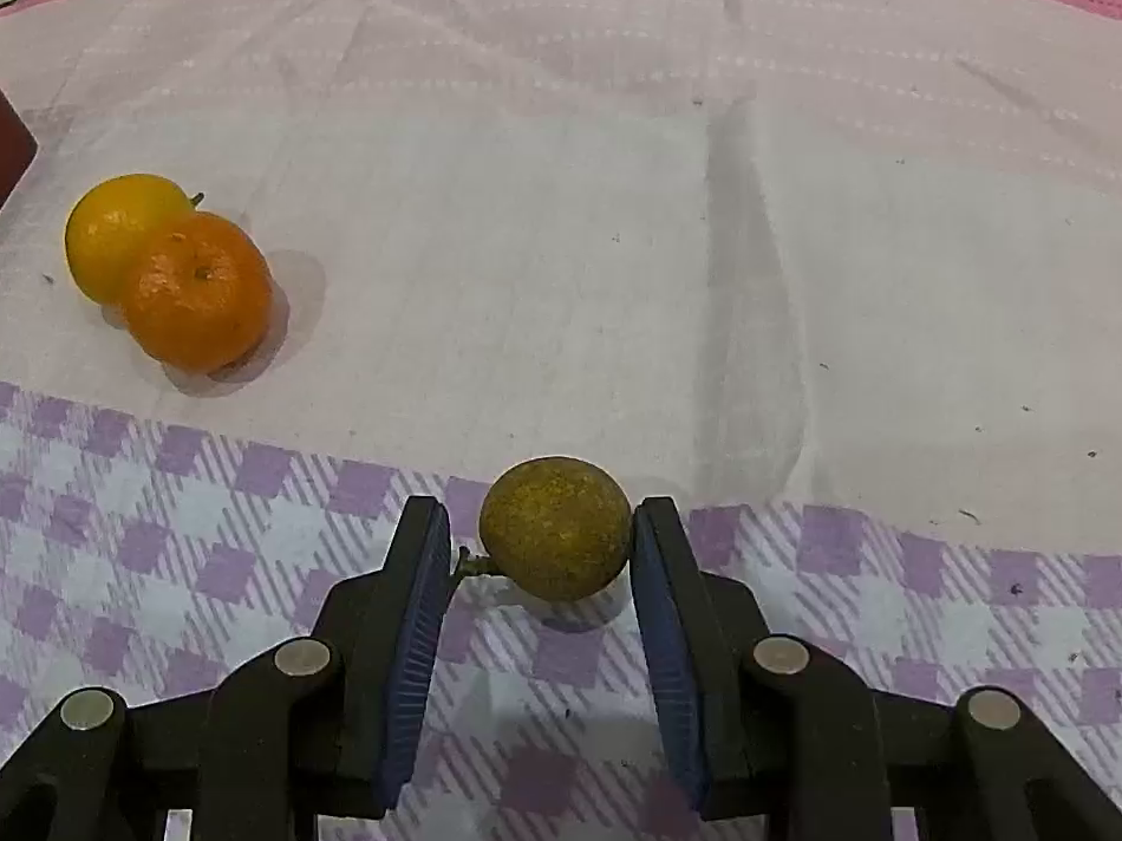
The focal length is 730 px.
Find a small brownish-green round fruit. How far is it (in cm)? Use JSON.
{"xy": [556, 520], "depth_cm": 11.1}
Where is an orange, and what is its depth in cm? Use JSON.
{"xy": [196, 301], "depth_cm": 15.2}
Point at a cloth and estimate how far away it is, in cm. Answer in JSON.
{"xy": [1016, 274], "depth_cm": 15.9}
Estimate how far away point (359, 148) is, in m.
0.210
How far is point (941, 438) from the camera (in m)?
0.140
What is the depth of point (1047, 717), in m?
0.103
